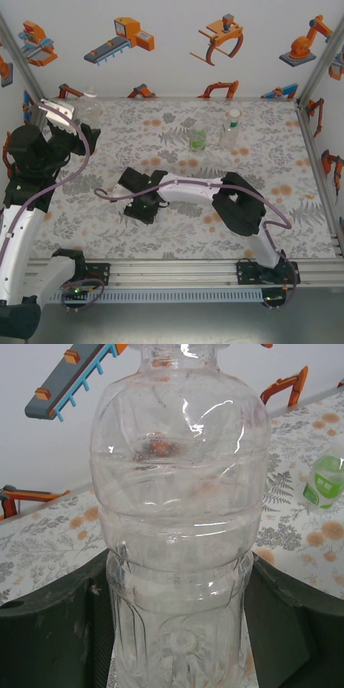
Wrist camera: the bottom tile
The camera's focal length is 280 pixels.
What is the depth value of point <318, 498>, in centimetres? Roughly 50 cm
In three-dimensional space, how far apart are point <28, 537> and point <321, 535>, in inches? Roughly 23 in
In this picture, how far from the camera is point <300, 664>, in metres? Roughly 0.07 m
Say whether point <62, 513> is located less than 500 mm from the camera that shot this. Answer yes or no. No
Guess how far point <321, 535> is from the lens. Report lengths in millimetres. Roughly 510 mm
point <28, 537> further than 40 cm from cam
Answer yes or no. Yes
